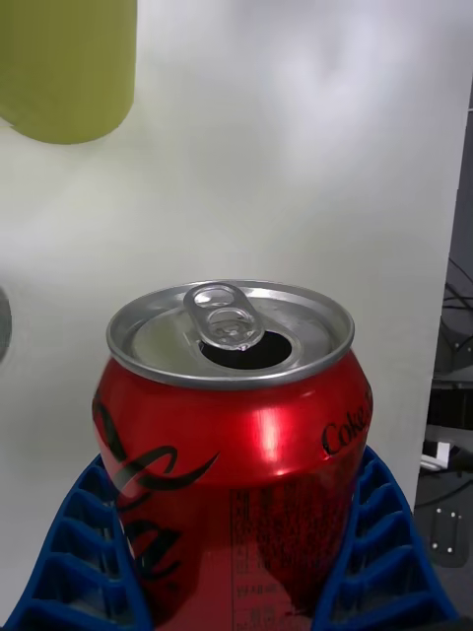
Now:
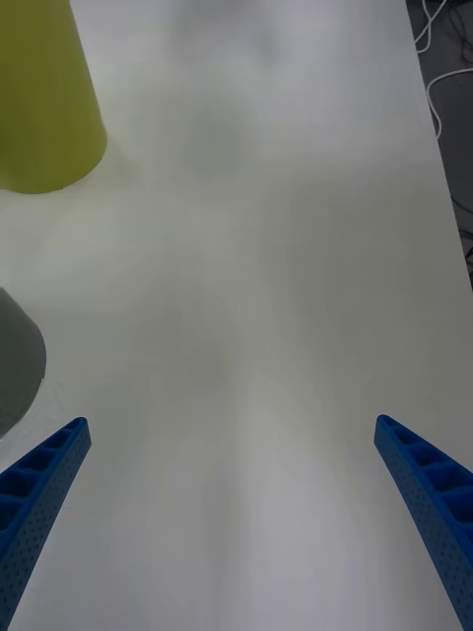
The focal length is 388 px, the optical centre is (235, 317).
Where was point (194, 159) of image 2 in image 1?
[219, 160]
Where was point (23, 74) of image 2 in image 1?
[64, 27]
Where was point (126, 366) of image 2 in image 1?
[93, 371]
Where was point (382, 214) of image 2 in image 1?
[380, 286]
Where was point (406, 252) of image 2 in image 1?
[388, 333]
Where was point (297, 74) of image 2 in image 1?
[348, 100]
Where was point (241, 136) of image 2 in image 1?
[274, 152]
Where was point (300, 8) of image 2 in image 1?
[374, 21]
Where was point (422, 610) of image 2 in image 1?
out of view
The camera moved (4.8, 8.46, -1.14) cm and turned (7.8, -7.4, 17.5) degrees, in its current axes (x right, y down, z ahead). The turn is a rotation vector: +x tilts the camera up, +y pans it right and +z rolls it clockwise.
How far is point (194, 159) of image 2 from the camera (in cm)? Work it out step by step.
In image 1: (219, 160)
Lens distortion: small
Corrected for the turn = (219, 160) rotated by (-7.8, 7.4, -17.5) degrees = (232, 222)
Parallax in y = 222 - 159 = 63 px
Pixels from centre = 222 - 317 = -95 px
Depth = (focal length * move down - pixels from centre * move ahead) / parallax = (388 * 8.46 - (-95) * (-1.14)) / 63 = (3282.48 - 108.3) / 63 = 3174.18 / 63 = 50.4 cm
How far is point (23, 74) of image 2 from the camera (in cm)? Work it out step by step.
In image 1: (64, 27)
Lens distortion: small
Corrected for the turn = (64, 27) rotated by (-7.8, 7.4, -17.5) degrees = (70, 162)
Parallax in y = 162 - 74 = 88 px
Pixels from centre = 162 - 317 = -155 px
Depth = (focal length * move down - pixels from centre * move ahead) / parallax = (388 * 8.46 - (-155) * (-1.14)) / 88 = (3282.48 - 176.7) / 88 = 3105.78 / 88 = 35.3 cm
